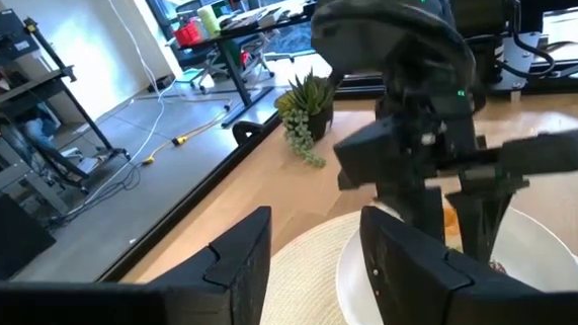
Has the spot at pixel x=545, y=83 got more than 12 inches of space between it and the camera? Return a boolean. true
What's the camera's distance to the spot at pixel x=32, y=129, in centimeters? 262.7 centimeters
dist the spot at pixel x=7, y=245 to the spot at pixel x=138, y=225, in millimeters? 854 millimeters
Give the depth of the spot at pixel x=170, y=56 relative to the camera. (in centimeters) 519.6 centimeters
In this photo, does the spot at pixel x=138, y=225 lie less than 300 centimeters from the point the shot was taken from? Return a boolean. true
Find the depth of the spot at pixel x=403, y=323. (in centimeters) 7.2 centimeters
